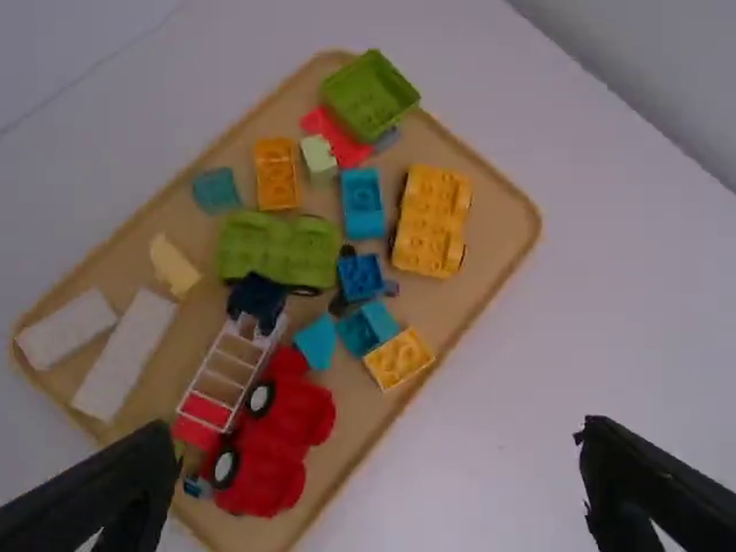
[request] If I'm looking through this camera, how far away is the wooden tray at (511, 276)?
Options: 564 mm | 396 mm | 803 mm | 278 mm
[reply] 396 mm
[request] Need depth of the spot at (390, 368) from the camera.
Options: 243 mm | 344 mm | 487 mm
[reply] 344 mm
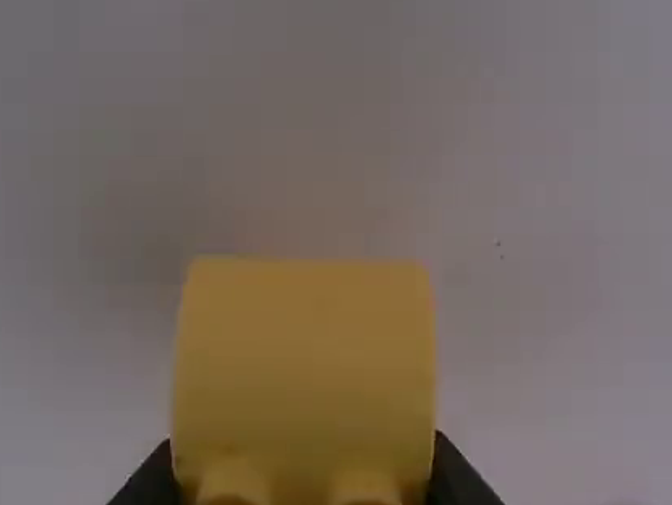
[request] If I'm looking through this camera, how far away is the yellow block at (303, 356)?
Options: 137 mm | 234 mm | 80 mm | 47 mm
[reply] 80 mm
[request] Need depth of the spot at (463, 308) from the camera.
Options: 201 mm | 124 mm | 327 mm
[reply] 124 mm
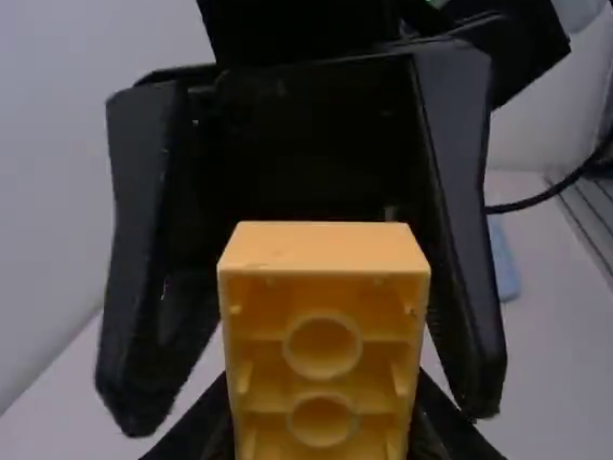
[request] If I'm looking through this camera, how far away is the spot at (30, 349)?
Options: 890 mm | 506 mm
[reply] 506 mm
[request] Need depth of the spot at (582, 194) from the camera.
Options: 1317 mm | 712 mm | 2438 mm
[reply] 712 mm
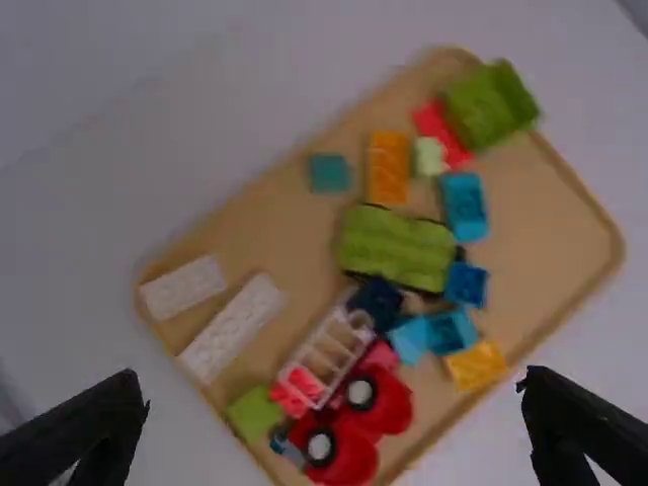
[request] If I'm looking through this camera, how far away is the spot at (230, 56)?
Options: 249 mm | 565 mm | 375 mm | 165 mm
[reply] 375 mm
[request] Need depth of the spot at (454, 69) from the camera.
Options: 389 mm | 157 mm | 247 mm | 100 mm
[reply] 389 mm
